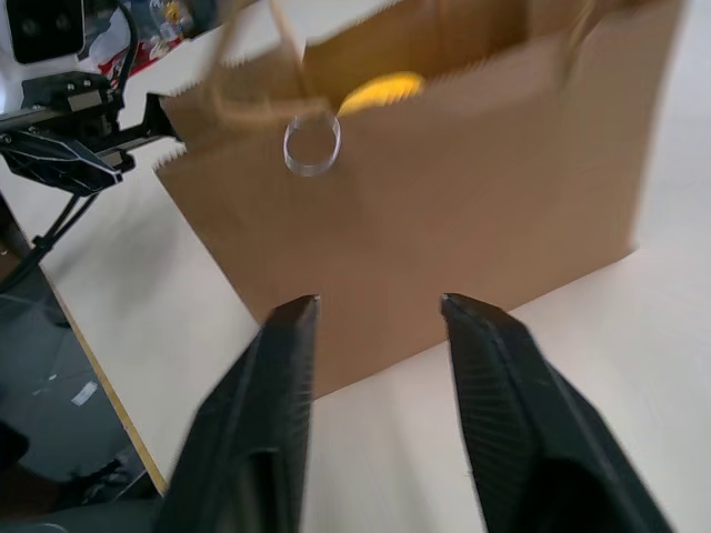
Out of the spot at <347, 264> and the spot at <391, 381>, which one is the farther away?
Answer:
The spot at <391, 381>
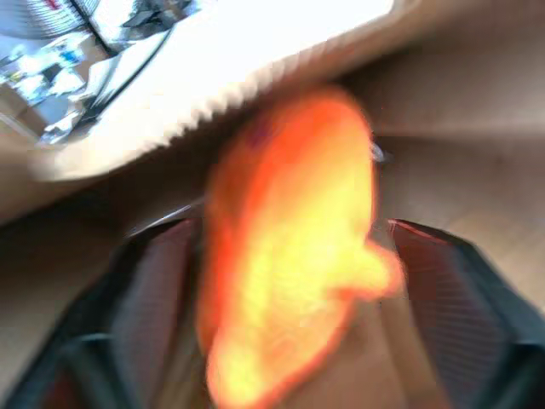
Out of the spot at <496, 314> and the spot at <343, 289>, which one is the farther away?
Answer:
The spot at <343, 289>
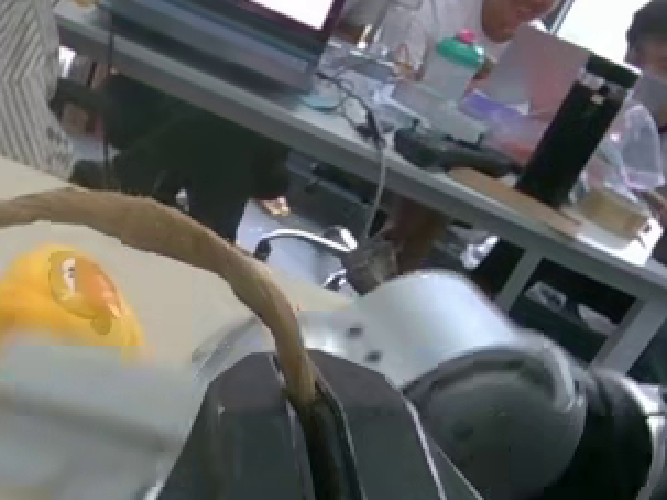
Out of the spot at <432, 346> and the spot at <419, 465>, which one is the farther away?
Answer:
The spot at <432, 346>
